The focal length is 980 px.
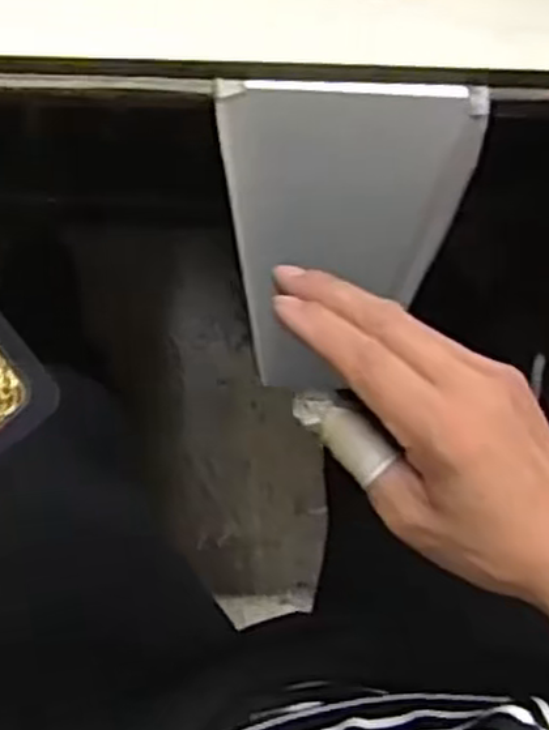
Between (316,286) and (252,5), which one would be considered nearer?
(316,286)

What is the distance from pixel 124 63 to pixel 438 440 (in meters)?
0.22

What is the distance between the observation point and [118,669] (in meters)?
0.61

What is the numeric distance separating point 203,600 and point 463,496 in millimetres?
339

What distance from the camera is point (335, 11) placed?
438 millimetres

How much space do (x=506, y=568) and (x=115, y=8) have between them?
11.21 inches

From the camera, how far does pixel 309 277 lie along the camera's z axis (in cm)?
39.2

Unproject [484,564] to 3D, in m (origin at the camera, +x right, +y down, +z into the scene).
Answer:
(0.076, 0.074, 0.368)

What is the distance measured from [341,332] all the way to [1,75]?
0.20 m

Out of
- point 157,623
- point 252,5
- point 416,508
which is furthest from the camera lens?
point 157,623

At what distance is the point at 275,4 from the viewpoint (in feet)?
1.43

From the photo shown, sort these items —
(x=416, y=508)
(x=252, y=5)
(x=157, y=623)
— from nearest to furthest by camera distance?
(x=416, y=508)
(x=252, y=5)
(x=157, y=623)

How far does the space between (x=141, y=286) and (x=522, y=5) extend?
764 mm

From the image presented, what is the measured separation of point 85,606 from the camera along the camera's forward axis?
0.63 meters

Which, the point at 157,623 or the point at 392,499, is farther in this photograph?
the point at 157,623

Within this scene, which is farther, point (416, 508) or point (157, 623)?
point (157, 623)

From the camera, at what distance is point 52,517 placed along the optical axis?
2.124 feet

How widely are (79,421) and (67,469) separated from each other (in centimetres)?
3.4

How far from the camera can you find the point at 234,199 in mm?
454

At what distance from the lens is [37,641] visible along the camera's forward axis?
0.62m

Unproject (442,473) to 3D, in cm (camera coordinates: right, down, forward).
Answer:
(5.8, 3.8, 35.2)

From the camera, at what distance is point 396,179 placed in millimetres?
473

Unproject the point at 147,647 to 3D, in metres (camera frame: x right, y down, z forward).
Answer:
(-0.082, 0.180, 0.616)
